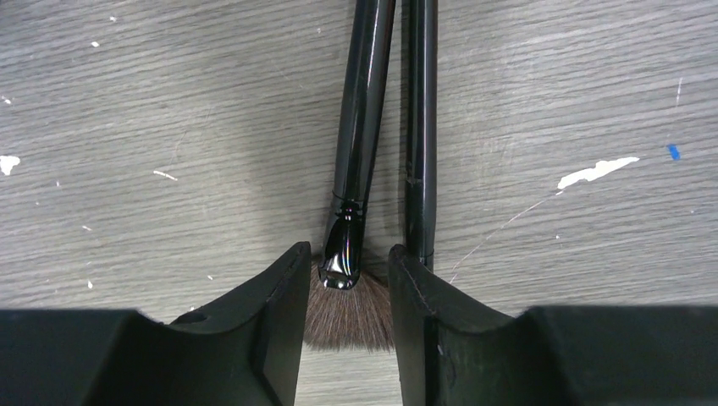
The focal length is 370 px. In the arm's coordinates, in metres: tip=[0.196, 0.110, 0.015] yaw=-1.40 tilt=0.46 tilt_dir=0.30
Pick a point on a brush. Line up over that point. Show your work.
Brush: pixel (347, 323)
Going straight down, the gripper lands at: (347, 251)
Gap right in the image ≈ -0.001 m
Gap up in the image ≈ -0.046 m
Image right, in the arm's axes = (cos(yaw), sin(yaw)) = (cos(-1.40), sin(-1.40)) = (0.170, -0.985)
Image up, in the arm's axes = (-sin(yaw), cos(yaw)) = (0.985, 0.170)
Move = gap right × image right + gap up × image up = -0.001 × (0.170, -0.985) + (-0.046) × (0.985, 0.170) = (-0.045, -0.007) m
Target = tip + move = (0.196, 0.110) + (-0.045, -0.007) = (0.151, 0.103) m
Distance to move = √((-0.045)² + (-0.007)²) = 0.046 m
Lined up to begin with (within 0.02 m)? 0.046 ≥ 0.02, so no
